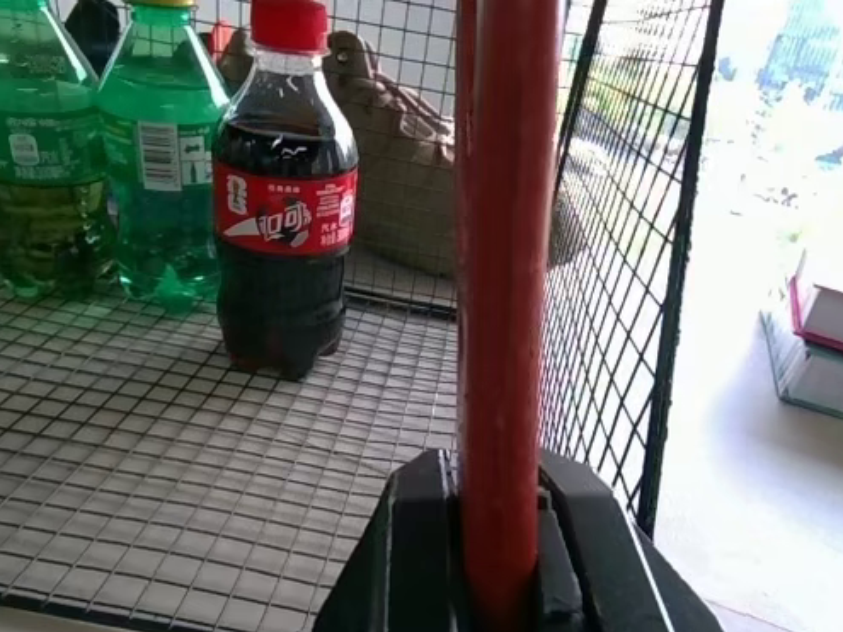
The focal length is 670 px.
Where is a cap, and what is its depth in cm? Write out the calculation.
Pixel: (292, 26)
Edges: (251, 27), (327, 27)
Size in pixels = 327 - 251 = 76 px
Actual size: about 2.8 cm
Depth = focal length * actual size / size in pixels = 670 * 2.8 / 76 = 24.7 cm
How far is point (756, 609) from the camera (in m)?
0.24
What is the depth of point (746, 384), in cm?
39.5
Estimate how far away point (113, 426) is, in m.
0.27
